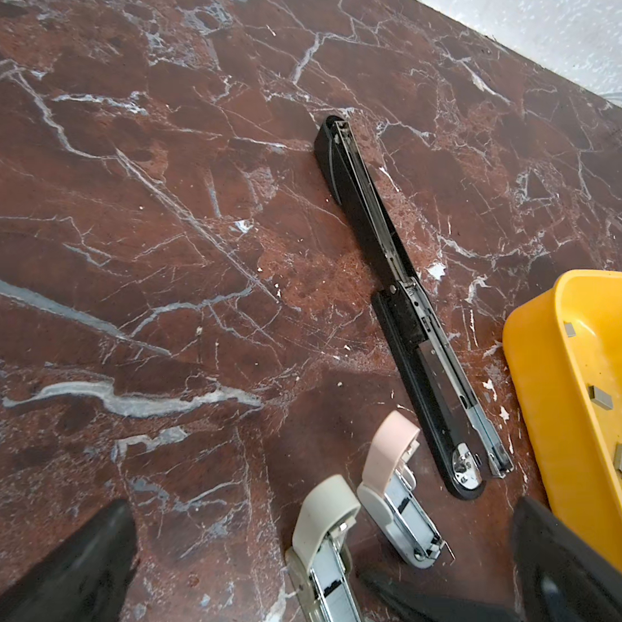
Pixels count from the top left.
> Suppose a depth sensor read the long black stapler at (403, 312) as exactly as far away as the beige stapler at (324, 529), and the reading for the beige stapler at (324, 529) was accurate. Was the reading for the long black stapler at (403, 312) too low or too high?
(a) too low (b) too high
(a)
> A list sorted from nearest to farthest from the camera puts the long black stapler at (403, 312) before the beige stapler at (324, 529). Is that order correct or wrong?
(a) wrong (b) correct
(a)
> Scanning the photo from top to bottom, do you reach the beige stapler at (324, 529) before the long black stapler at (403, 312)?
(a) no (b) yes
(a)
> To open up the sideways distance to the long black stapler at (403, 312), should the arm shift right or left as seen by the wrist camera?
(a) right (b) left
(b)
